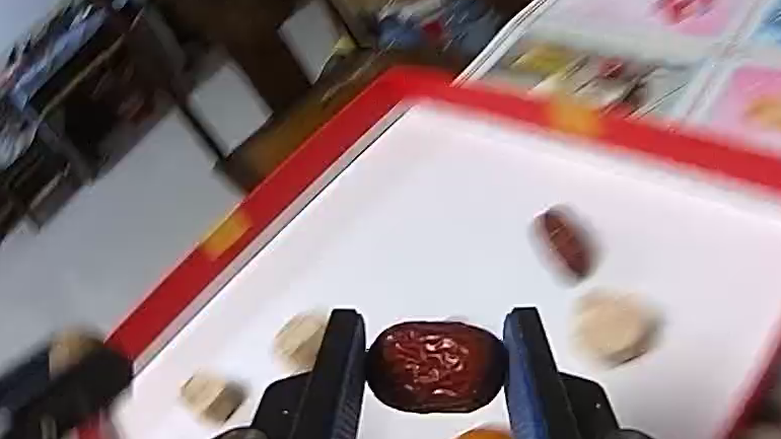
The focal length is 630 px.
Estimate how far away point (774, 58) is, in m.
0.272
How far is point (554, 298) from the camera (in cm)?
22.3
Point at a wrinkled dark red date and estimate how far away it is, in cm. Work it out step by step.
Pixel: (437, 372)
Opposite edges: (435, 321), (435, 413)
Size in the image = 413 - 321 = 92 px
Real size ≈ 1.8 cm
Distance from the camera = focal length * real size / size in the image = 630 * 1.8 / 92 = 12.3 cm
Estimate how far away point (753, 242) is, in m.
0.200
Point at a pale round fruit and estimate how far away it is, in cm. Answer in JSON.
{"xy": [615, 326], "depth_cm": 18.9}
